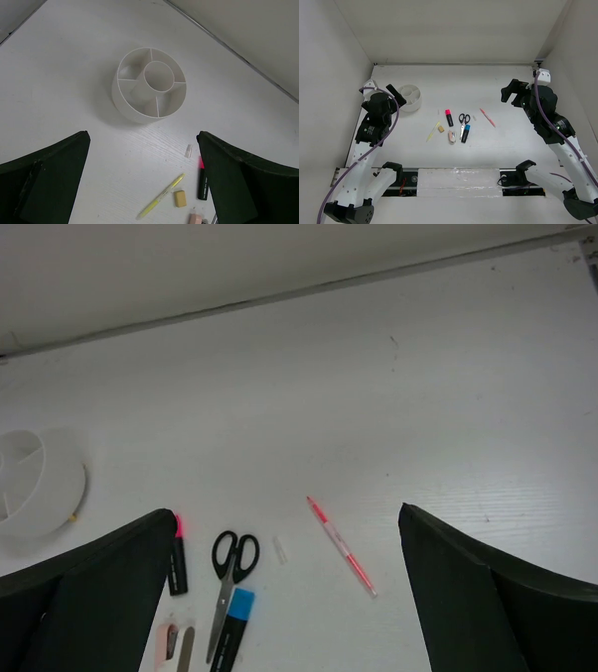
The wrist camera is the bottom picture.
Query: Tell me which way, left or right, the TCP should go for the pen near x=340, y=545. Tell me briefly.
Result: The lateral correction needed for the pen near x=340, y=545 is to the right.
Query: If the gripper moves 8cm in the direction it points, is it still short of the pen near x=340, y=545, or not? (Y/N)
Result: Y
